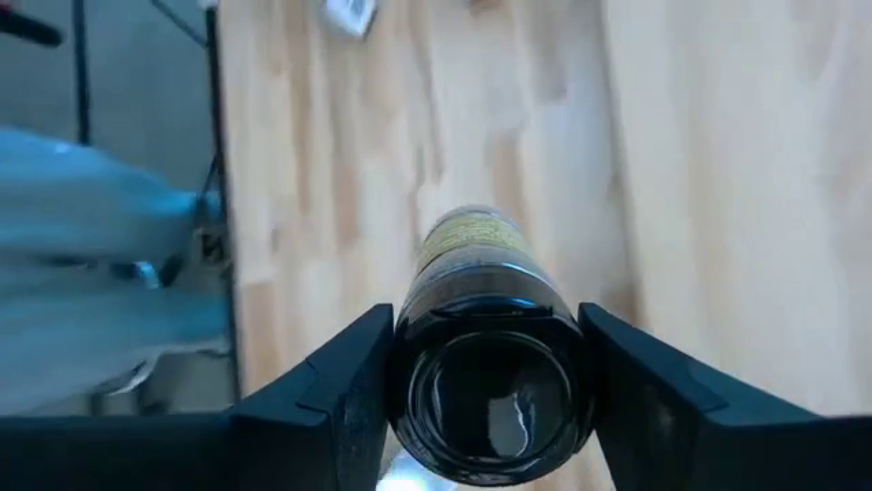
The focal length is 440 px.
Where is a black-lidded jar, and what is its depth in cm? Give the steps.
Location: (488, 401)
Edge pixels: (395, 339), (588, 355)
Span in the image = √((588 - 395)² + (355 - 339)²) = 194 px
True span ≈ 3.8 cm
Distance from the camera = focal length · true span / span in the image = 440 · 3.8 / 194 = 8.6 cm
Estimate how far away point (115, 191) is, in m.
0.703
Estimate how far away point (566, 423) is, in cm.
8.7
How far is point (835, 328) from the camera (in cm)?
29.8
